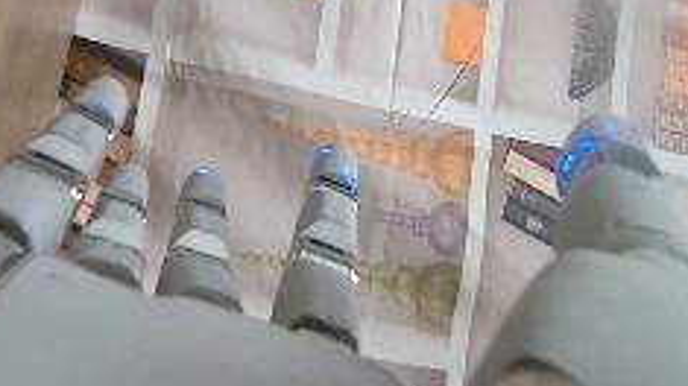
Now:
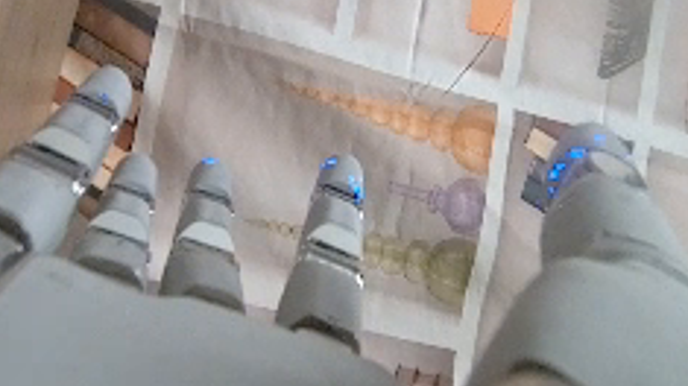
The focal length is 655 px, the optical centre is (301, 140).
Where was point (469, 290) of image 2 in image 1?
[457, 311]
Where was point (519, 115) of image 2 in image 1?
[496, 139]
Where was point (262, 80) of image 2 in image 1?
[247, 119]
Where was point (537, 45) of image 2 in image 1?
[509, 71]
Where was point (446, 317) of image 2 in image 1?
[436, 338]
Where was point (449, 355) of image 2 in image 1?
[440, 375]
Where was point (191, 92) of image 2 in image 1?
[180, 135]
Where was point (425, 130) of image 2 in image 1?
[407, 158]
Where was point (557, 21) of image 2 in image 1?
[527, 48]
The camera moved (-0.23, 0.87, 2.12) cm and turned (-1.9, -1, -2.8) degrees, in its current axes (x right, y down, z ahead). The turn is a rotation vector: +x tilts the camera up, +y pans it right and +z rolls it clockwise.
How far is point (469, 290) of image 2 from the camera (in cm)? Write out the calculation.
Match in image 1: (457, 311)
Lens distortion: small, but non-square pixels can throw off triangulation
Estimated depth ≈ 57.8 cm
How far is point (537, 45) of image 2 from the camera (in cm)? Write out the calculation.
Match in image 1: (509, 71)
Lens distortion: small, but non-square pixels can throw off triangulation
Estimated depth ≈ 60.1 cm
